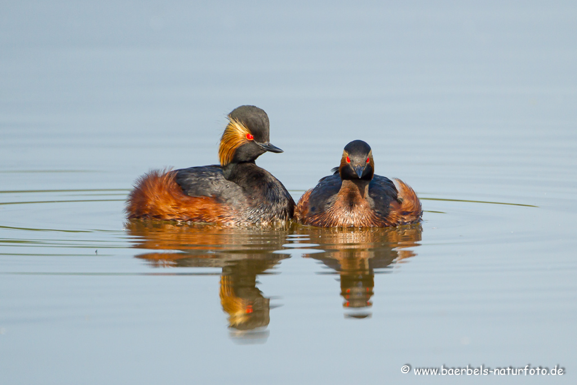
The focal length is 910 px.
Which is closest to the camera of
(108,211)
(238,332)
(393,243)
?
(238,332)

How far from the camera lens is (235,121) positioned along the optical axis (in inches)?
467

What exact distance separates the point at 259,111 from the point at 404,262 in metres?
3.30

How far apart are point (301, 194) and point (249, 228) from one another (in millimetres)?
2141

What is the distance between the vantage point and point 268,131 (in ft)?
39.1

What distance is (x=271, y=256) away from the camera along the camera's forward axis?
988 centimetres

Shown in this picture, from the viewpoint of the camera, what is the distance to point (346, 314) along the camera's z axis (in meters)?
7.79

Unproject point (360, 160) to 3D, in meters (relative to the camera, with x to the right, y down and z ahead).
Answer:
(0.89, -0.39, 11.15)

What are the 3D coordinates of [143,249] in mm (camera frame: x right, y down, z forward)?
(-1604, 638, 10086)

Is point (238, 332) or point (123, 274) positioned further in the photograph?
point (123, 274)

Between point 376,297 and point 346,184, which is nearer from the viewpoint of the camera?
point 376,297

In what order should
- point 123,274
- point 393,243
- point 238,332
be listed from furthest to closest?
point 393,243 > point 123,274 > point 238,332

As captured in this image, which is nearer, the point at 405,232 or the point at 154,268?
the point at 154,268

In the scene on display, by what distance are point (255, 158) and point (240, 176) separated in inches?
13.1

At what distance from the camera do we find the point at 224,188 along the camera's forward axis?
11.9 meters

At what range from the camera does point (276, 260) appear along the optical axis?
968 centimetres

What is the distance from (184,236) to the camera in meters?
11.0

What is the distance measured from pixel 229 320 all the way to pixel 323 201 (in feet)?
14.3

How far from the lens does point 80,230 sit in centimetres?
1110

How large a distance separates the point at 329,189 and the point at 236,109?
1624 mm

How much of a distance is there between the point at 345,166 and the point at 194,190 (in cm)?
200

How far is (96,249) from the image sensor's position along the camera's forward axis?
10.0m

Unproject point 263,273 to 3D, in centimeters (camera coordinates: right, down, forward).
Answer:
(-25, 81, 911)
